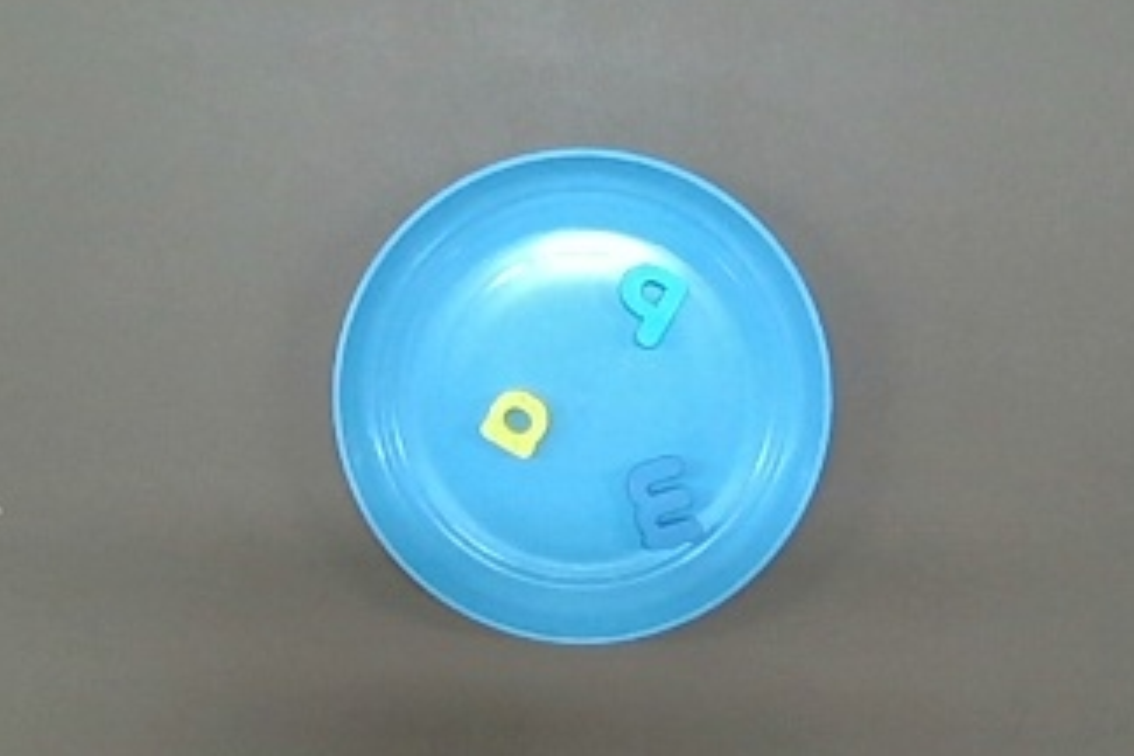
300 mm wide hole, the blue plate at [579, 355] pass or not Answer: Yes.
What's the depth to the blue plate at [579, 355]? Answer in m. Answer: 0.559 m.
